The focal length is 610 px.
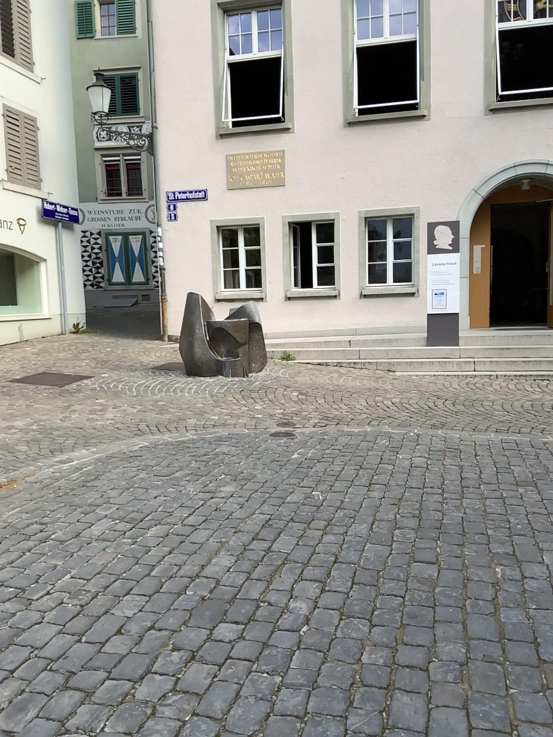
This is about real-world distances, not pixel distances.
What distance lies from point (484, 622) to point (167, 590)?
137 centimetres

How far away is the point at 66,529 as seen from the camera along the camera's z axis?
3479mm

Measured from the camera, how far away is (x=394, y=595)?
268 cm

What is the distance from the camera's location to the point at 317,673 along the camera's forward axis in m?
2.16

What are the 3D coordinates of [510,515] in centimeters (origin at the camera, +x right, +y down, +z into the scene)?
(136, 88, 360)

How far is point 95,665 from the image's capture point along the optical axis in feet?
7.36

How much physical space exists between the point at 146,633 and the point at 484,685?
127cm

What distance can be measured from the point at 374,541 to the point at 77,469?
2465 millimetres

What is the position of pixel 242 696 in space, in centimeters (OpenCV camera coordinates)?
(-12, 111, 205)

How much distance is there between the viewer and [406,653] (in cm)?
227

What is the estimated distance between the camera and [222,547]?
3.23 m

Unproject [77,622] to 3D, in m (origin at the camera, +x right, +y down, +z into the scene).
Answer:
(-0.83, 1.06, 2.53)

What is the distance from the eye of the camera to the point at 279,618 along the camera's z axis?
251cm

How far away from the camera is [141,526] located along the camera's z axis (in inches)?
138

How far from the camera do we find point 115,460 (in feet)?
16.0

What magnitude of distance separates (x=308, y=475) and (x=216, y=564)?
1.60 meters
